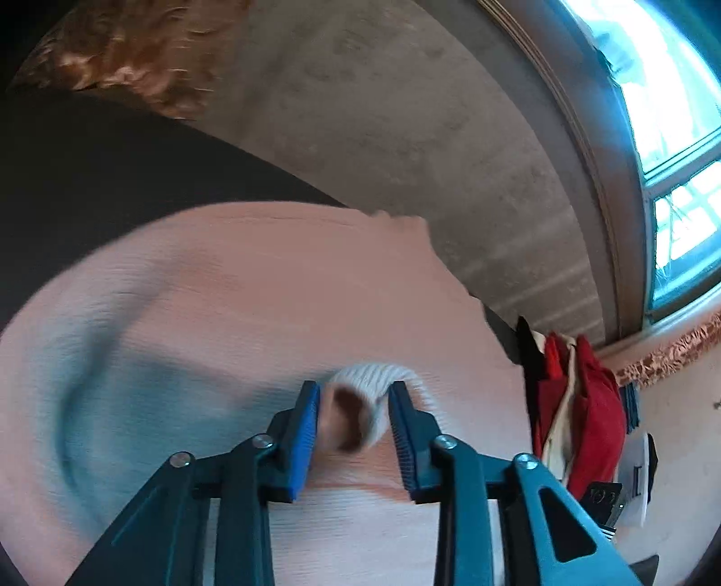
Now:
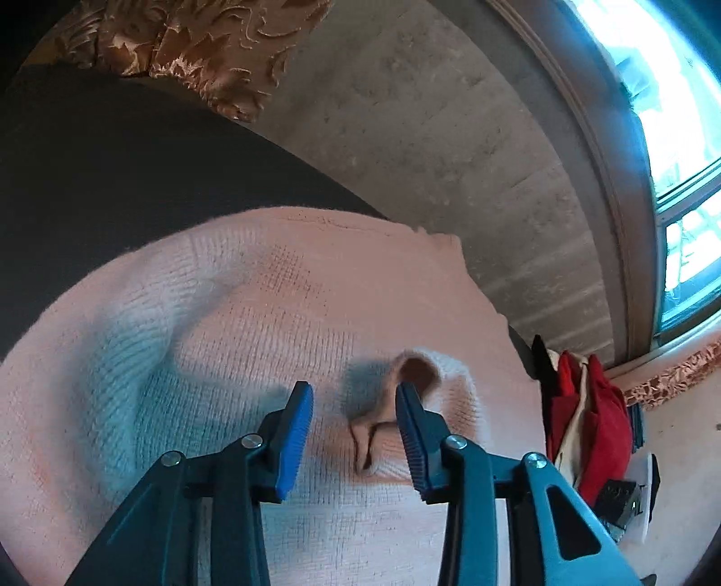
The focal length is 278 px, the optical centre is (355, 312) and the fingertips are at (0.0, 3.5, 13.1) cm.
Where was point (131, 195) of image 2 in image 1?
[78, 209]
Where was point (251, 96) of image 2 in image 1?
[191, 94]
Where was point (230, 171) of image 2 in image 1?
[172, 173]
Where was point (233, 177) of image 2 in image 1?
[174, 179]
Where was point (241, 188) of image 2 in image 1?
[182, 188]
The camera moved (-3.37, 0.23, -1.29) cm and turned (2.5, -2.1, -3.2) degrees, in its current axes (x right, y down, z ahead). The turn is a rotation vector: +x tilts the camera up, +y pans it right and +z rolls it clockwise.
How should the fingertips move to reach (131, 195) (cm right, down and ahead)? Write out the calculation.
In image 1: (78, 209)
Lens distortion: too large to triangulate
Depth by eye ~ 13.9 cm
Right of the camera ~ -16.4 cm
Down from the camera ~ -8.5 cm
From the fingertips = (right, down, depth) - fingertips = (-16.4, -8.5, 13.9) - (0.0, 3.5, 13.1) = (-16.4, -12.0, 0.8) cm
Would closing now pinch that exact spot? no
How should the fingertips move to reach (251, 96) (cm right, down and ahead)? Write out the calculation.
In image 1: (191, 94)
Lens distortion: too large to triangulate
Depth by eye ~ 18.1 cm
Right of the camera ~ -9.5 cm
Down from the camera ~ -19.6 cm
From the fingertips = (right, down, depth) - fingertips = (-9.5, -19.6, 18.1) - (0.0, 3.5, 13.1) = (-9.5, -23.1, 5.0) cm
Would closing now pinch that exact spot? no
